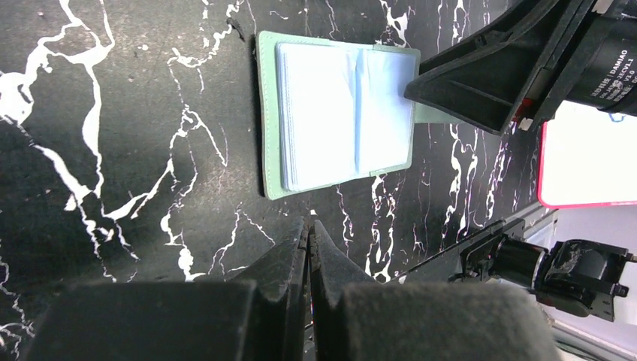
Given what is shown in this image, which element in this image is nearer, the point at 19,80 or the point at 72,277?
the point at 19,80

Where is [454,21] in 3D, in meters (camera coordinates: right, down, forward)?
(0.141, -0.162, 0.321)

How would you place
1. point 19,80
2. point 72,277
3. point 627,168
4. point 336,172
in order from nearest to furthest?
point 19,80 → point 72,277 → point 336,172 → point 627,168

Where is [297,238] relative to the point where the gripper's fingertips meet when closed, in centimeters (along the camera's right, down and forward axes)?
(-0.3, 0.1, -3.9)

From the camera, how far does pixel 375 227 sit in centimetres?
30.1

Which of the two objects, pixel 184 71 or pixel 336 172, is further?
pixel 336 172

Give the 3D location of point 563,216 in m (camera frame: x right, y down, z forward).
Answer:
(0.516, 0.068, 0.660)

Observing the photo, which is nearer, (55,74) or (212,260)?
(55,74)

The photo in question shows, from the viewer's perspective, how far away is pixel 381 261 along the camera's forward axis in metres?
0.32

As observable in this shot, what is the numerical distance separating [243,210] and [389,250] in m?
0.17

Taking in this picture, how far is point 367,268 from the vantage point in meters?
0.30

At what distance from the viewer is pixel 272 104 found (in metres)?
0.20

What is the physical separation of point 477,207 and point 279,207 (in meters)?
0.32

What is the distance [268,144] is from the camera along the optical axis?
8.09 inches

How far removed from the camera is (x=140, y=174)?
0.552ft

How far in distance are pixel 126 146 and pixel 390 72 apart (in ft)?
0.65

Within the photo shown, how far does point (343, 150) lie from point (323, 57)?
0.07 metres

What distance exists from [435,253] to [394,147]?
0.17 m

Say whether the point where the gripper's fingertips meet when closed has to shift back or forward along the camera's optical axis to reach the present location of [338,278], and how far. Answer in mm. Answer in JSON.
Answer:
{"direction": "back", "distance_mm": 72}

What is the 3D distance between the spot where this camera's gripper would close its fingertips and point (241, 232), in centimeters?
7.9

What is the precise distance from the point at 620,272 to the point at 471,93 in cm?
31.1

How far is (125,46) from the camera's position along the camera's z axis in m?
0.15

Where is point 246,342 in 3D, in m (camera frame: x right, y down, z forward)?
(-0.007, 0.018, 0.036)

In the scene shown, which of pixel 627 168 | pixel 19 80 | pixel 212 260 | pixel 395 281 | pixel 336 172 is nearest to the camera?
pixel 19 80

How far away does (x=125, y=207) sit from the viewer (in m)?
0.17

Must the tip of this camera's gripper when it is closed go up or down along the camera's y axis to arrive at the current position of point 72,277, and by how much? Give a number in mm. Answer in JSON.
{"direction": "down", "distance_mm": 28}

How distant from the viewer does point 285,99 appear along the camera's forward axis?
0.20 meters
